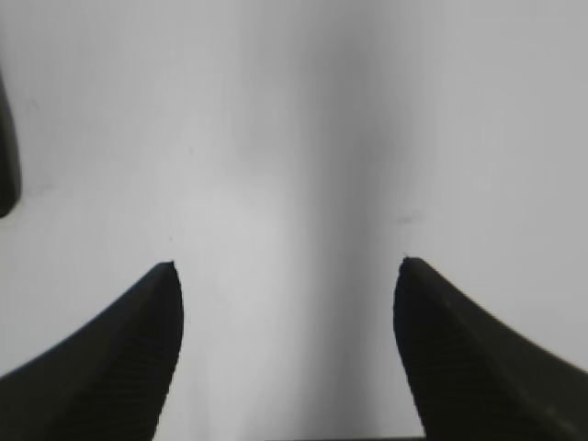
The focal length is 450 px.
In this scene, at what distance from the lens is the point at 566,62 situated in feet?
0.939

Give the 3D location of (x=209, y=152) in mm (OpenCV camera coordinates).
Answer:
(-56, -33, 292)

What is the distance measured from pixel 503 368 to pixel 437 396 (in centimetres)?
2.7

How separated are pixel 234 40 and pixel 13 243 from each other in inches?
7.90

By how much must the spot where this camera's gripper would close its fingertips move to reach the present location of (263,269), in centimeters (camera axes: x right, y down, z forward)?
(-2.2, 2.1, 19.5)

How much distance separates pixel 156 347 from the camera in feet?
0.324

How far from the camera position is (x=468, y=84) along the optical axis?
28.7 centimetres

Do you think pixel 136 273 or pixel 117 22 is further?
pixel 136 273

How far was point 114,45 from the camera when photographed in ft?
0.897

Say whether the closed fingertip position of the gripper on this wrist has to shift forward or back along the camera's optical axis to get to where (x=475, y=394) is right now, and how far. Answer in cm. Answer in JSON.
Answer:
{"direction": "back", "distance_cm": 4.4}

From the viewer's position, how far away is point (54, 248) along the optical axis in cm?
30.8

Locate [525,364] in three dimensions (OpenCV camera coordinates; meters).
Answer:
(0.037, 0.026, 0.073)

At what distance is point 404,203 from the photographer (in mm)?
307

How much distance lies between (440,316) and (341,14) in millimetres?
227

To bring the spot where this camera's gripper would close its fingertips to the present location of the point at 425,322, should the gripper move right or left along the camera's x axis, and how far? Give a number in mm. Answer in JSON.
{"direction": "right", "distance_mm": 30}

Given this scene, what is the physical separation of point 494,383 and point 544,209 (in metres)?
0.280

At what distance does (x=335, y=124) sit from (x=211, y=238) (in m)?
0.114

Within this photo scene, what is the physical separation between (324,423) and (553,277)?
20.3cm

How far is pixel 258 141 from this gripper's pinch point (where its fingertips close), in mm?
184

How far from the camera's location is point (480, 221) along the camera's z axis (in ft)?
1.025

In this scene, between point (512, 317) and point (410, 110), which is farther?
point (512, 317)

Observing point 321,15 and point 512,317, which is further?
point 512,317

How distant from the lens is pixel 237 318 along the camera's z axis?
0.326 metres

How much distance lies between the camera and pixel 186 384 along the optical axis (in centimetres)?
34.1

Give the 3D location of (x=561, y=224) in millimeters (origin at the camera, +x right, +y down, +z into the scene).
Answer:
(184, 14, 315)
